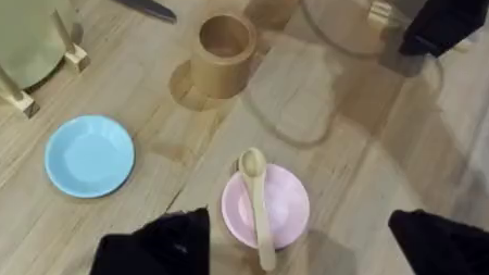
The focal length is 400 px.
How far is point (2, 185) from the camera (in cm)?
35.4
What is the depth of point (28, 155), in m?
0.36
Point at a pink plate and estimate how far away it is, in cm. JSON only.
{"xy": [285, 209], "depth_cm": 35.7}
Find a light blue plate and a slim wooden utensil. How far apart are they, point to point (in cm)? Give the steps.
Light blue plate: at (89, 157), depth: about 36.3 cm
Slim wooden utensil: at (256, 203), depth: about 34.7 cm
Gap across the image: about 15.7 cm
Depth gap = 36.3 - 34.7 = 1.6 cm
Distance = sqrt(gap across the image^2 + depth gap^2) = sqrt(15.7^2 + 1.6^2) = 15.8 cm
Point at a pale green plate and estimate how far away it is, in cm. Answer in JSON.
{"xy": [2, 28], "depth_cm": 31.5}
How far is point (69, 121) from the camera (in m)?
0.36
